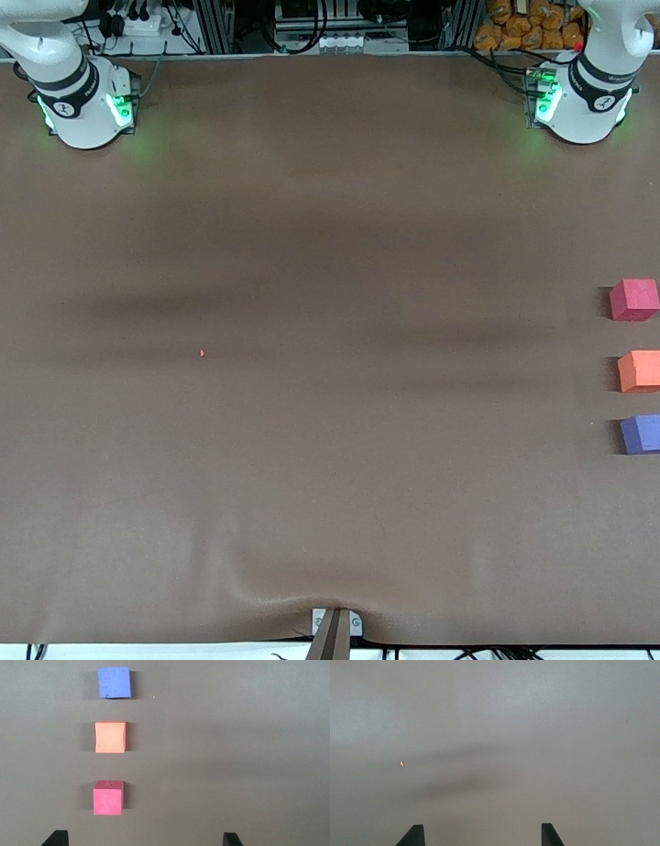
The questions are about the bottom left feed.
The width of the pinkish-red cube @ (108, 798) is 6.5 centimetres.
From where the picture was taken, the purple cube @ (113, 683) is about 52.4 centimetres away.
